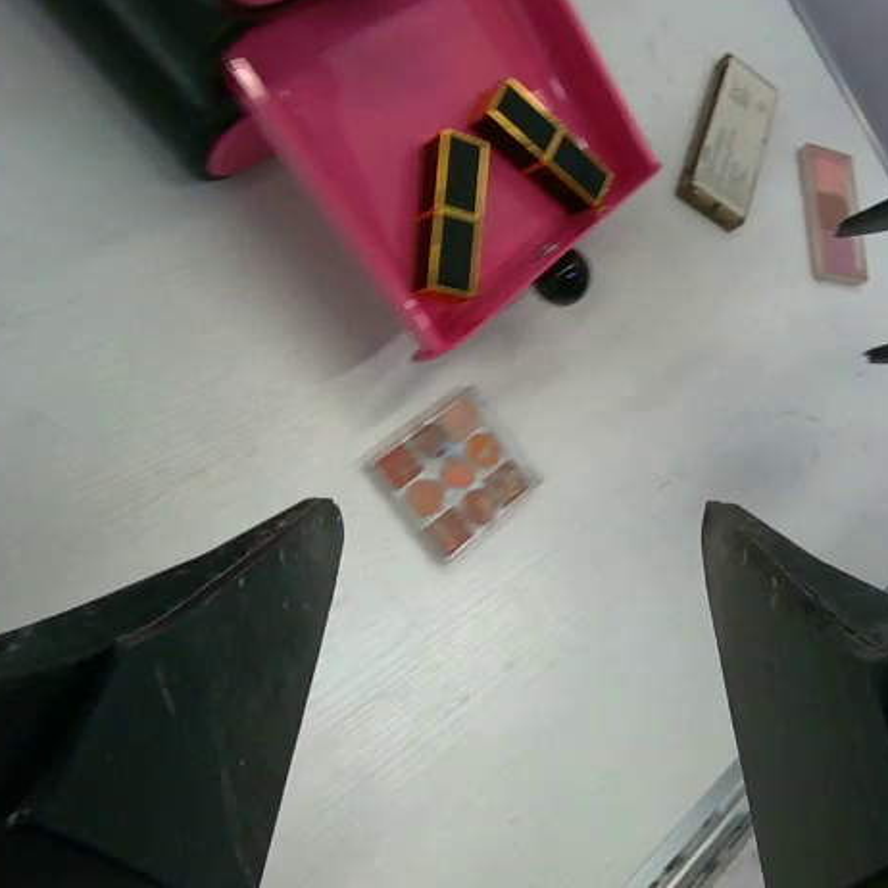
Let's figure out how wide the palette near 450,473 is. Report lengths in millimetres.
About 69 mm, judging by the image.

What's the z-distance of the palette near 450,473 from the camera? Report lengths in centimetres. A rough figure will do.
Around 39 cm.

